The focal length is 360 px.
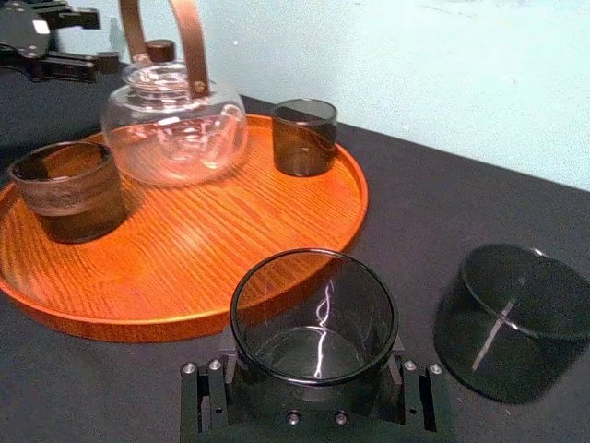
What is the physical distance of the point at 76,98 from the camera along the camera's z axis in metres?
0.578

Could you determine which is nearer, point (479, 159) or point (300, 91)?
point (479, 159)

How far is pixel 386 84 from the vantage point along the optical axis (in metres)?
0.447

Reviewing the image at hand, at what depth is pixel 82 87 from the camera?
622 millimetres

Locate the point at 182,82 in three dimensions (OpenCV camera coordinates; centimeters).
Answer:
(-10.2, -12.8, 32.1)

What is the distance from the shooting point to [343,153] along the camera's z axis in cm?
38.2

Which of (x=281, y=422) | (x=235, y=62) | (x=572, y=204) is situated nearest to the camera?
(x=281, y=422)

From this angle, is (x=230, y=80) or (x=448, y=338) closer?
(x=448, y=338)

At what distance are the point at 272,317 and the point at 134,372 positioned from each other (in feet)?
0.296

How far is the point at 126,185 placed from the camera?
0.355 m

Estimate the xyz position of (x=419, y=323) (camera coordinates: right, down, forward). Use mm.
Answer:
(79, 62, 234)

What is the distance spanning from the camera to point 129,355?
0.214 meters

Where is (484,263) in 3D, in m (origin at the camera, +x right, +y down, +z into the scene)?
(0.110, 0.021, 0.213)

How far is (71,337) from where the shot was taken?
0.224m

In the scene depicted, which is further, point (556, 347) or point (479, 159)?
point (479, 159)

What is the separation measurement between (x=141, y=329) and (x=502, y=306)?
0.730 ft

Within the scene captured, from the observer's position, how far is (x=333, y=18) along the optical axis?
17.66 inches

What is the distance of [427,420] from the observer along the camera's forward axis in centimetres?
14.1

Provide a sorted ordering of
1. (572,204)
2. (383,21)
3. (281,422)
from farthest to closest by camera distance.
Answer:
1. (383,21)
2. (572,204)
3. (281,422)

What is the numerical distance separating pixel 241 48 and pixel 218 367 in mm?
532

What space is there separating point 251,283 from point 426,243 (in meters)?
0.180

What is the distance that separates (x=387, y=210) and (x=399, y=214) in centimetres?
1.1
